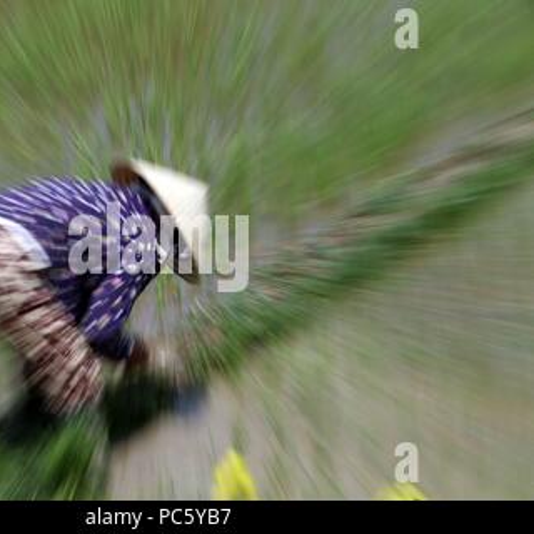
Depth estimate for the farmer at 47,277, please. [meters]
Roughly 3.698 m
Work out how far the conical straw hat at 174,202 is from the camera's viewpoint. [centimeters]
Roughly 388.5 cm
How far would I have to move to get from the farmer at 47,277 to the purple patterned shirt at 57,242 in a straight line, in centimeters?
Roughly 10.5 cm
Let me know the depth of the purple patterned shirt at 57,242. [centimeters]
Roughly 371.6 cm
